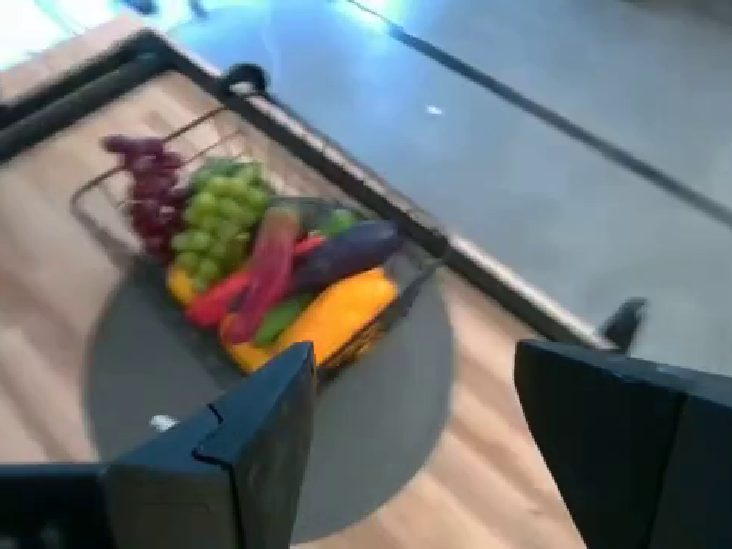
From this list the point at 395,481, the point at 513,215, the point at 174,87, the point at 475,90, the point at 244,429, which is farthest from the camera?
the point at 475,90

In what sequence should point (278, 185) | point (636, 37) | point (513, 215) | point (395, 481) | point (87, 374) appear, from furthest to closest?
point (636, 37), point (513, 215), point (278, 185), point (87, 374), point (395, 481)

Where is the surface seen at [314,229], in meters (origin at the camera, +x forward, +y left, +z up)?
(0.475, 0.049, 0.043)

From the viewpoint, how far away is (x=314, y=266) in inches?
17.07

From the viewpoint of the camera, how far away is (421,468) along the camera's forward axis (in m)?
0.451

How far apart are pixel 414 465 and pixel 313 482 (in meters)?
0.093

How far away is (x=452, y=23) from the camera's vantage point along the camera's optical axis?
2.321 meters

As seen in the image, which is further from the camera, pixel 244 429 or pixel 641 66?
pixel 641 66

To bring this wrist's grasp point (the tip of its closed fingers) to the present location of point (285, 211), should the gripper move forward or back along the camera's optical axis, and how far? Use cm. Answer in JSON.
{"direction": "forward", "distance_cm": 32.2}

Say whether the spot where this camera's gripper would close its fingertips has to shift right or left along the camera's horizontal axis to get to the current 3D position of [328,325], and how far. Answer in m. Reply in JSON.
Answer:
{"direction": "left", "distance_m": 0.044}

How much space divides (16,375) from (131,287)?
0.136 metres

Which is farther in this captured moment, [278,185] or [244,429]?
[278,185]

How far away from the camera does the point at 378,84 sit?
207.8 centimetres

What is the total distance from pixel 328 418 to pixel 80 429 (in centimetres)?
23.3

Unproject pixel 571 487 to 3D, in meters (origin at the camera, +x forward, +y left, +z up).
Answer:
(0.083, -0.035, -0.036)

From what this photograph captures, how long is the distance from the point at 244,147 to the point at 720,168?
1949 mm

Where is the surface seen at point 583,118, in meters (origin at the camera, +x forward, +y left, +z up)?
(1.993, -0.887, 0.638)

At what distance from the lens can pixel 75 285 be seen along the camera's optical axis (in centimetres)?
54.4

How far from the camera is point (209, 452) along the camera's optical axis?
0.200 ft

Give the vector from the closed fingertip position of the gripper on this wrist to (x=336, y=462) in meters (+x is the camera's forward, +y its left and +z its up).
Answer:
(0.343, 0.039, -0.154)

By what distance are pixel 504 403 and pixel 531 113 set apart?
1.789 meters

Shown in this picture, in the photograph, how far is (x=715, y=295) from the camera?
1.559 m

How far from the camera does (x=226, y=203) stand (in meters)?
0.455

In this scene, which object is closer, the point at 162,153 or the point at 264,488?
the point at 264,488

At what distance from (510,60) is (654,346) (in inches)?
55.06

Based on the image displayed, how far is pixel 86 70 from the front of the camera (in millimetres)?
703

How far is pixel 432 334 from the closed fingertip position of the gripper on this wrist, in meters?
0.418
